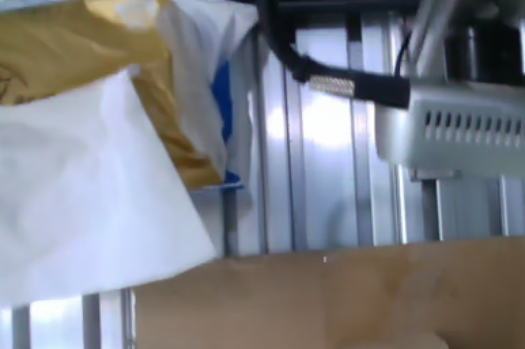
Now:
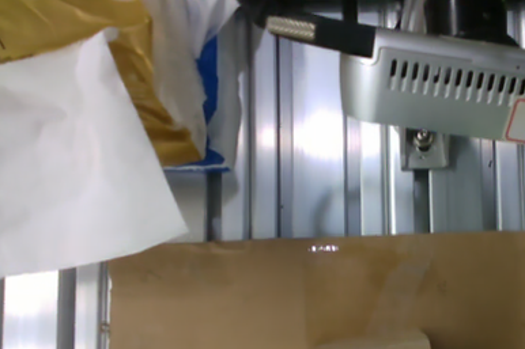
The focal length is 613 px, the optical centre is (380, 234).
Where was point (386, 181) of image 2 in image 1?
[396, 190]
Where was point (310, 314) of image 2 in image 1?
[329, 322]
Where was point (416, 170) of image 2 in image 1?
[424, 180]
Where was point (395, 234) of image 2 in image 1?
[406, 243]
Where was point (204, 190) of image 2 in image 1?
[220, 207]
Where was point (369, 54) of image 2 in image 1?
[404, 106]
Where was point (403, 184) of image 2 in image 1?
[412, 193]
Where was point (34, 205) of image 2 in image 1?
[62, 234]
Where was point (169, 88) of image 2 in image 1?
[190, 117]
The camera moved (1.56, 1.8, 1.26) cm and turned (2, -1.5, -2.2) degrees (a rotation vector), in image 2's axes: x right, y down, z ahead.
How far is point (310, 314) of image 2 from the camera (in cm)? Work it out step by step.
Match in image 1: (329, 322)
Lens distortion: small
Corrected for the turn = (329, 322) rotated by (-2, 1.5, 2.2) degrees = (341, 342)
Disparity in x = 341 - 310 = 31 px
Pixels from centre = 341 - 380 = -39 px
Depth = (focal length * move right - pixels from centre * move ahead) / disparity = (613 * 1.56 - (-39) * 1.26) / 31 = (956.28 - (-49.14)) / 31 = 1005.42 / 31 = 32.4 cm
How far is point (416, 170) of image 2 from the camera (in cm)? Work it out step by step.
Match in image 1: (424, 180)
Lens distortion: small
Corrected for the turn = (424, 180) rotated by (-2, 1.5, 2.2) degrees = (442, 203)
Disparity in y = 203 - 170 = 33 px
Pixels from centre = 203 - 234 = -31 px
Depth = (focal length * move down - pixels from centre * move ahead) / disparity = (613 * 1.8 - (-31) * 1.26) / 33 = (1103.4 - (-39.06)) / 33 = 1142.46 / 33 = 34.6 cm
